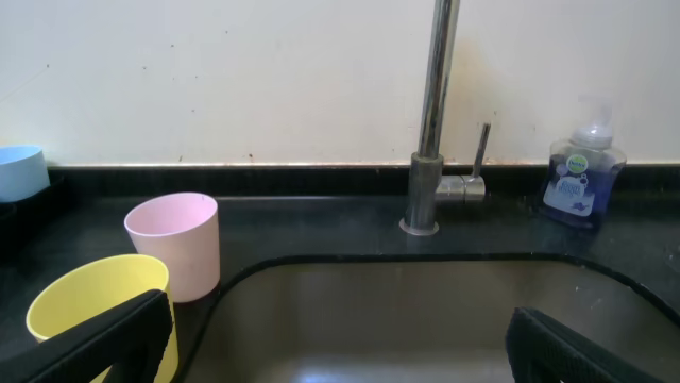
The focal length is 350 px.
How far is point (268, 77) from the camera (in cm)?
44.8
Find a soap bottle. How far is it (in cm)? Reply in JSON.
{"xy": [587, 161], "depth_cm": 41.9}
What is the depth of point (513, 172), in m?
0.509
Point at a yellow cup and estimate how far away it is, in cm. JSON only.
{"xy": [112, 280], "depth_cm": 25.0}
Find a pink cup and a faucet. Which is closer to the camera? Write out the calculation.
Pink cup: pixel (171, 223), depth: about 32.8 cm
Faucet: pixel (432, 187), depth: about 40.2 cm
Depths: 32.8 < 40.2
Closer: pink cup
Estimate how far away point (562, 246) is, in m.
0.407
